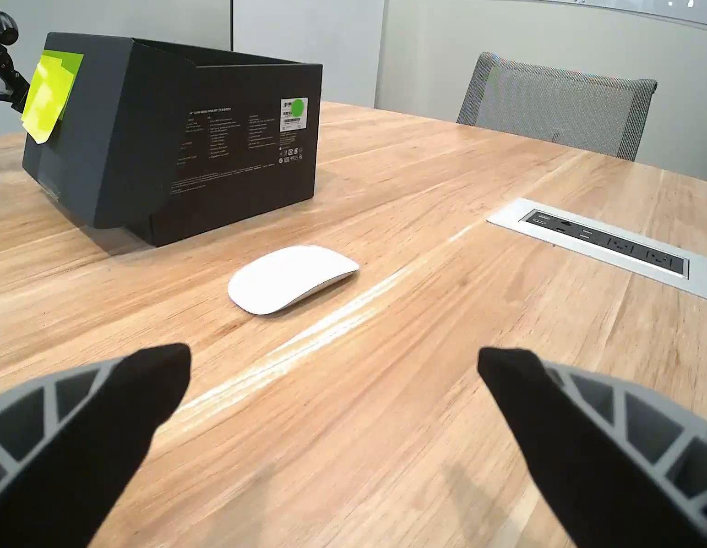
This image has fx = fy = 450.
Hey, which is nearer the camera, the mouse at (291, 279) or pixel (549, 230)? mouse at (291, 279)
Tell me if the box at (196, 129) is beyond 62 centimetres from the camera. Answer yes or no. no
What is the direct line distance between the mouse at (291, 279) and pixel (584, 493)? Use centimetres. 27.5
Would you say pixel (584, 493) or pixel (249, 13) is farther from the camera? pixel (249, 13)
